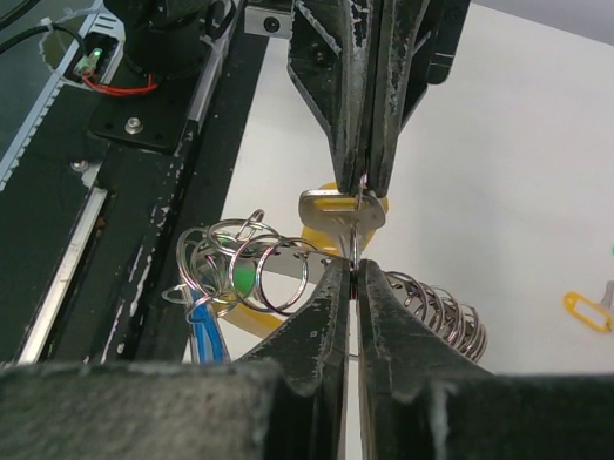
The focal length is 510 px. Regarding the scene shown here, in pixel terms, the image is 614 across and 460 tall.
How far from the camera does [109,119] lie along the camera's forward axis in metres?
0.436

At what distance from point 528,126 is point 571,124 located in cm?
6.0

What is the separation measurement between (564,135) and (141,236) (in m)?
0.452

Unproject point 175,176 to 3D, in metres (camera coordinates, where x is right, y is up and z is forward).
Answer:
(-0.107, 0.044, 0.429)

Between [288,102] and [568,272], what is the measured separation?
12.34 inches

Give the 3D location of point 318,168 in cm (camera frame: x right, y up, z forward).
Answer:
(1.2, 5.6, 46.0)

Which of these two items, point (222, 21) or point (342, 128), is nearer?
point (342, 128)

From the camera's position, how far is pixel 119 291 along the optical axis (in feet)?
1.241

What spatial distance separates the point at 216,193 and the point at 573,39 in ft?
1.715

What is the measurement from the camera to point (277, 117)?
48.1 centimetres

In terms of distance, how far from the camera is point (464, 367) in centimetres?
7.4

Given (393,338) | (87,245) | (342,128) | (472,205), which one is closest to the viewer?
(393,338)

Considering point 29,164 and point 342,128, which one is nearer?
point 342,128

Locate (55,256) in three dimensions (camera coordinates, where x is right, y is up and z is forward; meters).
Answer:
(-0.178, -0.018, 0.380)

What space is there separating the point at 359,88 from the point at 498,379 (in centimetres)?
10.3

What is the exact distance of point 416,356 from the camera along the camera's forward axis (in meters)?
0.079

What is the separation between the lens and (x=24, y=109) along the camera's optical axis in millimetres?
433

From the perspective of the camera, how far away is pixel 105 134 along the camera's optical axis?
1.409 feet

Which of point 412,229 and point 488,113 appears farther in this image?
point 488,113

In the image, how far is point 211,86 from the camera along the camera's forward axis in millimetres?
486

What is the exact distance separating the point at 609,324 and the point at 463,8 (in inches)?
14.91

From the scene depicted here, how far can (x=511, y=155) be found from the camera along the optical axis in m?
0.511

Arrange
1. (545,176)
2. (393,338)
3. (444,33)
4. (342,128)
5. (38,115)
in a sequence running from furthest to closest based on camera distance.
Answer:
(545,176) > (38,115) > (444,33) > (342,128) > (393,338)
